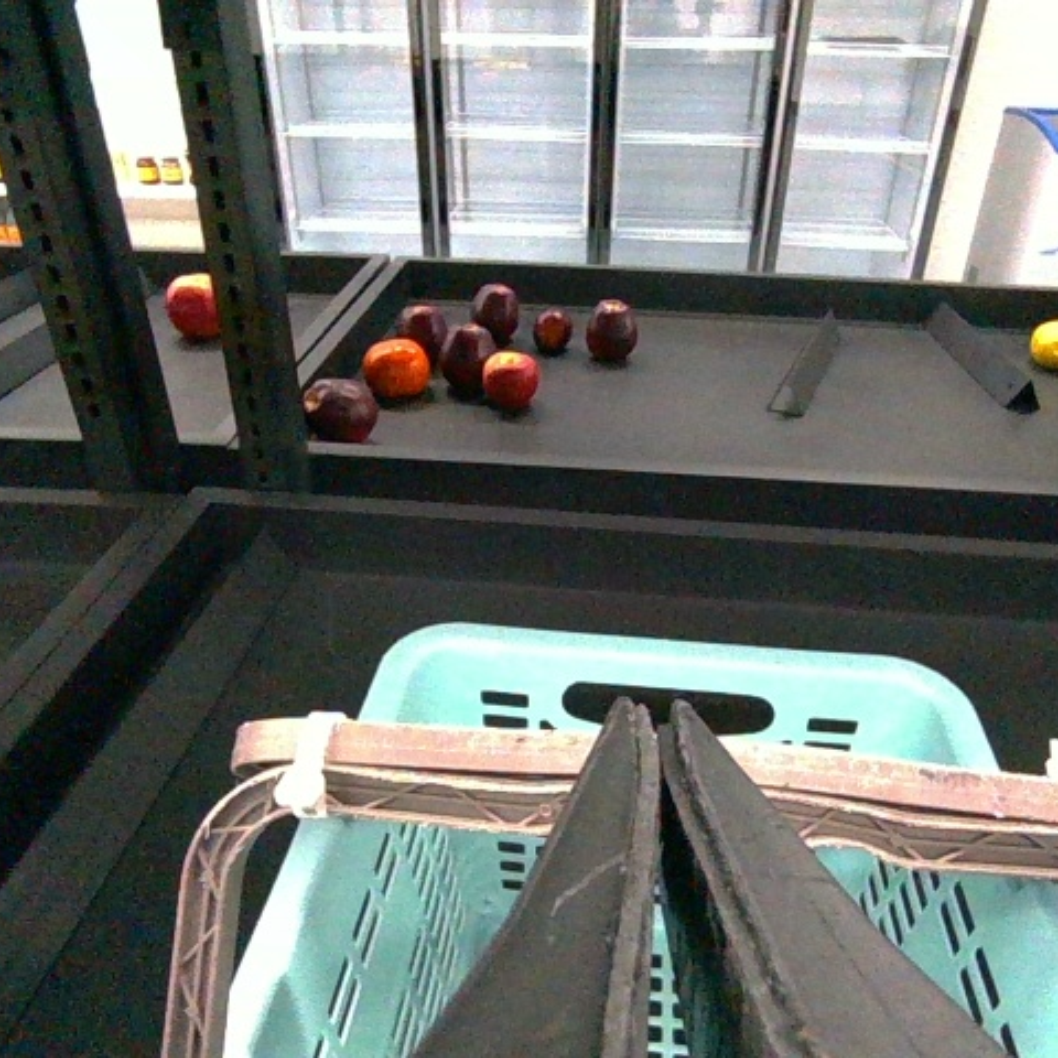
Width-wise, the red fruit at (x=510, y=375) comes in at 0.072 m.
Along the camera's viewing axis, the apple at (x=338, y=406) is 1.011 m out.
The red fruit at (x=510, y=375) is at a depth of 1.141 m.
